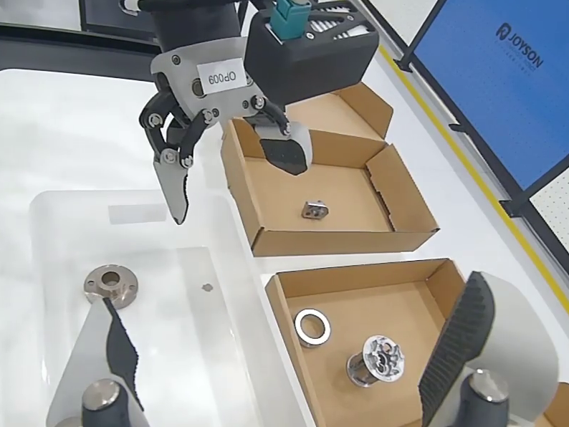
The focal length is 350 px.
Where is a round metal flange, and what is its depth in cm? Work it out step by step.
Pixel: (108, 281)
Endpoints: (86, 277), (136, 293)
Apparent size = √((136 - 86)² + (293 - 277)²) = 52 px
Actual size ≈ 5.2 cm
Distance from the camera = focal length × actual size / apparent size = 350 × 5.2 / 52 = 35.0 cm
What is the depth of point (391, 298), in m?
0.517
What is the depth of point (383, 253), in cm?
56.4
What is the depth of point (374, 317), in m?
0.486
